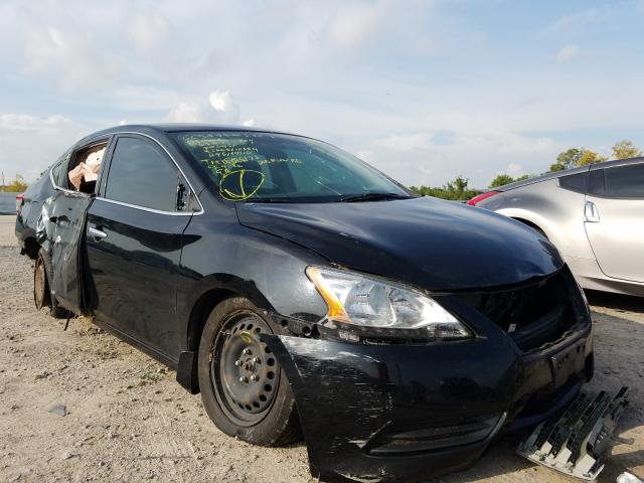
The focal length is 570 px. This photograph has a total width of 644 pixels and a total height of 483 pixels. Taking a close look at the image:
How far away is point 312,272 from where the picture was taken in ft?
7.13

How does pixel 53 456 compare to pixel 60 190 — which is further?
pixel 60 190

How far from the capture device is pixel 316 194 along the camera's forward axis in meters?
3.07

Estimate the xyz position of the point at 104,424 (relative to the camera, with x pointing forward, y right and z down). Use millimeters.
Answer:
(2729, -1039, 871)

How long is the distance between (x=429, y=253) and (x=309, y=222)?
20.6 inches

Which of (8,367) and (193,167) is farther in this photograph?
(8,367)

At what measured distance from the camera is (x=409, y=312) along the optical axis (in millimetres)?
2078

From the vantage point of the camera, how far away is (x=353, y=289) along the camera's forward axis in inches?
82.9

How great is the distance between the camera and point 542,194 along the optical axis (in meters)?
5.46

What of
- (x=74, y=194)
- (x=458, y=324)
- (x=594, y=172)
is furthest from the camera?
(x=594, y=172)

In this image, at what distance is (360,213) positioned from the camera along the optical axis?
9.01ft

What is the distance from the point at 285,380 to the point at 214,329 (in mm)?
506

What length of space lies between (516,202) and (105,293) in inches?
154

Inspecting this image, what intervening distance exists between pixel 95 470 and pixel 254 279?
100cm

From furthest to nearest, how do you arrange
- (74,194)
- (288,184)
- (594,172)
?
(594,172) → (74,194) → (288,184)

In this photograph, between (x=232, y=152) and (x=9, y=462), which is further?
(x=232, y=152)

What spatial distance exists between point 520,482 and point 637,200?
138 inches

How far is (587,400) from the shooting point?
2580 millimetres

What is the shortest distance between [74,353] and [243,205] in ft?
6.34

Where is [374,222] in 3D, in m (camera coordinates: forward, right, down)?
(2.59, 0.24, -0.08)

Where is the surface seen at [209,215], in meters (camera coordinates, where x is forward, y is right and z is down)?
(2.71, -0.53, -0.12)

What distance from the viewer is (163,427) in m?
2.70

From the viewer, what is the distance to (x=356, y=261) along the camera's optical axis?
2.18 m
